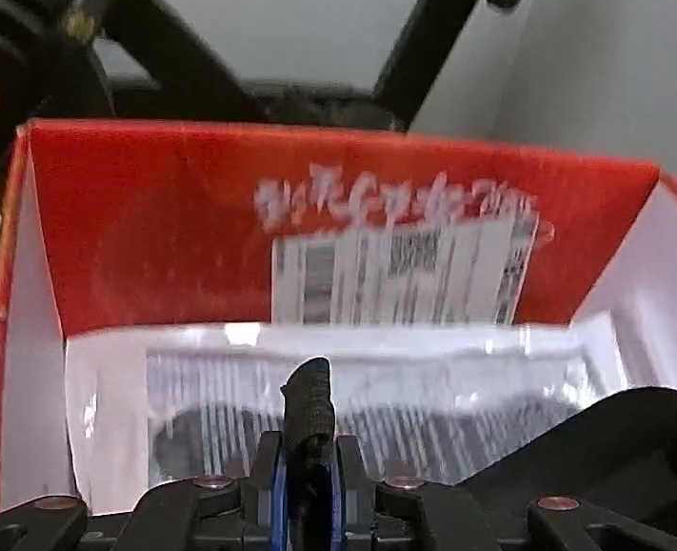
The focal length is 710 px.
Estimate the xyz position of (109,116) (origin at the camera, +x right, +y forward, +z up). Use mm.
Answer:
(-271, 804, 190)

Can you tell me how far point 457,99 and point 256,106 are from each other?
0.511m

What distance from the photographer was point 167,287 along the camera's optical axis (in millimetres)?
292

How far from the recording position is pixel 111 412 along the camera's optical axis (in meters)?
0.264

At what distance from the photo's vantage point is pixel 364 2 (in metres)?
1.042

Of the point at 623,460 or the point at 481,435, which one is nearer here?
the point at 623,460

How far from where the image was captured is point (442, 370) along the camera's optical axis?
1.060ft

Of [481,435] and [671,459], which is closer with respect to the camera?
[671,459]

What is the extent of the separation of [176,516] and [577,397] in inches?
10.81

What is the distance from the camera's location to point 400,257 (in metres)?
0.318

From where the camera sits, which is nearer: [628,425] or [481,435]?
[628,425]

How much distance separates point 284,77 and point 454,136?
33.8cm

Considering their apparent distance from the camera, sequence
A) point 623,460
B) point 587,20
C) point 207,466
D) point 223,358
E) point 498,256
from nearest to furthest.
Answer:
point 623,460 < point 207,466 < point 223,358 < point 498,256 < point 587,20

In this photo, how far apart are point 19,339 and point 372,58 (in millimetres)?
999

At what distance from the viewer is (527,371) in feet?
1.093

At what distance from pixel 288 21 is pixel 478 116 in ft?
1.278

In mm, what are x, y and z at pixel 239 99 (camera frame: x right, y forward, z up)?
(-114, 801, 203)

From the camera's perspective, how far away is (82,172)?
250 millimetres

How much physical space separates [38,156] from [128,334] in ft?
0.294

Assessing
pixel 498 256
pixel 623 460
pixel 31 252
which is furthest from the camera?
pixel 498 256

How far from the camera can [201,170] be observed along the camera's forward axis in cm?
26.5

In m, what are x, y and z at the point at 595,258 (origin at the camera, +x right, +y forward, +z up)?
(0.135, 0.357, 0.009)

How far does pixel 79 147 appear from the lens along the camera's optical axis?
24.4 cm
